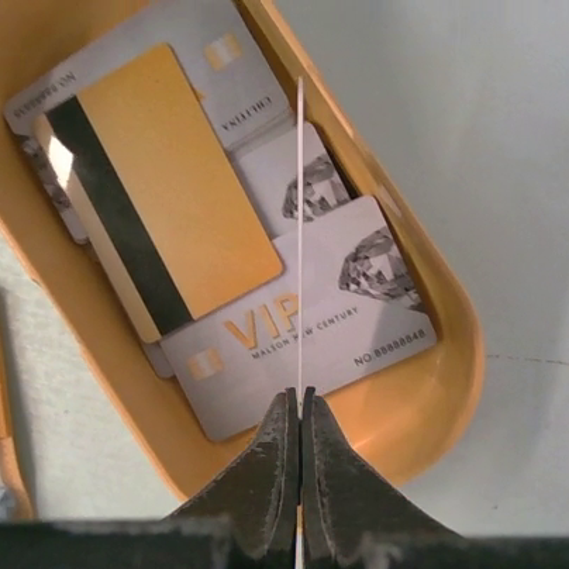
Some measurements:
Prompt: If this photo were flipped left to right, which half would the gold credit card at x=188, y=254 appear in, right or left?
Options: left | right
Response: right

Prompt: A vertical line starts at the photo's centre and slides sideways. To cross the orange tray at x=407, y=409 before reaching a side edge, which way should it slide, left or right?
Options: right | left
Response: right

